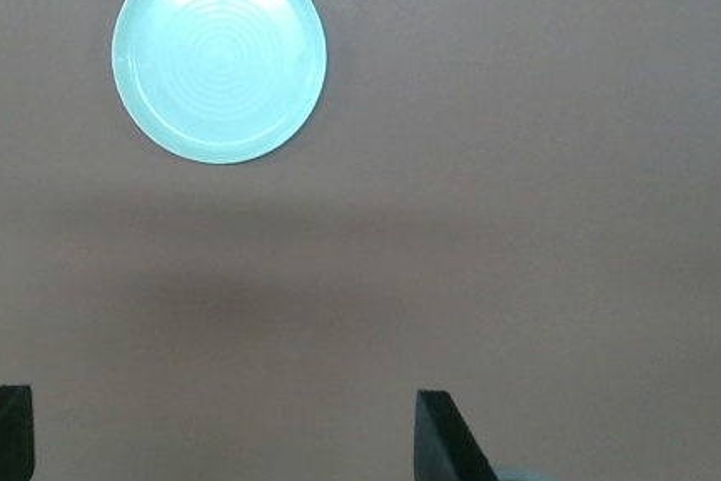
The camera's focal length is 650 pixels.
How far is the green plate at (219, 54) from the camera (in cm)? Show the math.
Physical span ≈ 18.8 cm
Edge pixels: (112, 55), (326, 55)
Span in the image = 326 - 112 = 214 px
Depth = focal length × physical span / span in the image = 650 × 18.8 / 214 = 57.1 cm
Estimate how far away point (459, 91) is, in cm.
57.7
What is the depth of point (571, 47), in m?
0.571
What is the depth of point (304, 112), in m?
0.574
